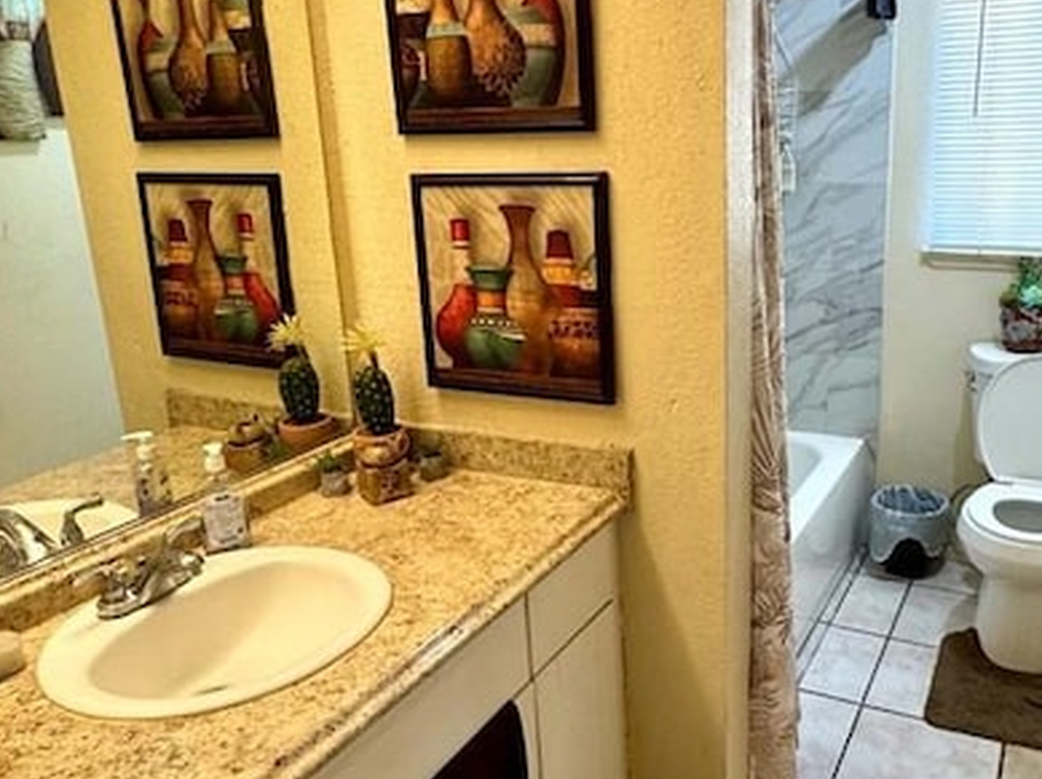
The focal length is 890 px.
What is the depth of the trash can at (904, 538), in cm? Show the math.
Edge pixels: (909, 485), (909, 579)
Real size ≈ 33.7 cm
Size in the image = 579 - 485 = 94 px
Depth = focal length · real size / size in the image = 890 · 33.7 / 94 = 319.1 cm
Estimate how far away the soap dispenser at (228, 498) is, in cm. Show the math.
Edge pixels: (217, 440), (229, 551)
Real size ≈ 20.0 cm
Size in the image = √((229 - 217)² + (551 - 440)²) = 112 px
Depth = focal length · real size / size in the image = 890 · 20.0 / 112 = 158.9 cm
